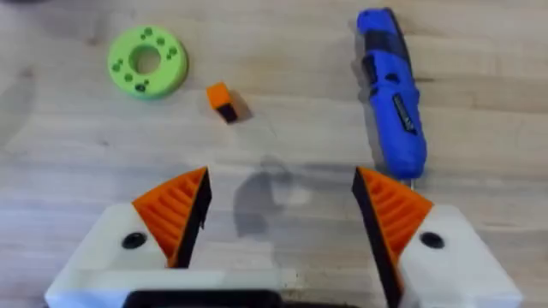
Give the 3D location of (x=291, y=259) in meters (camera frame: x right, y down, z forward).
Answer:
(0.016, 0.131, 0.372)

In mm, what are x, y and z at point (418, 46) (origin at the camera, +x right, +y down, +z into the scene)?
(178, -131, 396)

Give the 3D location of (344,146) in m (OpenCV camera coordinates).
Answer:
(0.082, -0.004, 0.383)

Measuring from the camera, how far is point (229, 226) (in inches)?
14.71

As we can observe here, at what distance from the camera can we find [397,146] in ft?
1.128

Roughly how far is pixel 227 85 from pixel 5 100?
27.0 centimetres

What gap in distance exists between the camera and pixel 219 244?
0.372 meters

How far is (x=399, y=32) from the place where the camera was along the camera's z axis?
1.187 ft

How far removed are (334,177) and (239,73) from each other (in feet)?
0.571

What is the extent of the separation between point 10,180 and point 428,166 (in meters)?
0.504

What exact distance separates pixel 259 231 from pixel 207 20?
270 mm

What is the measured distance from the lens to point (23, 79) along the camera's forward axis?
38.4 centimetres

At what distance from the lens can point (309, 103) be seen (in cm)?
38.7

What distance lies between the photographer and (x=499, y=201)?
0.380m

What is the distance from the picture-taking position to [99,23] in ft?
1.286

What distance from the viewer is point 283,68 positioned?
0.391 metres

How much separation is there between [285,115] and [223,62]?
0.102 metres

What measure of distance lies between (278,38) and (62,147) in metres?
0.296
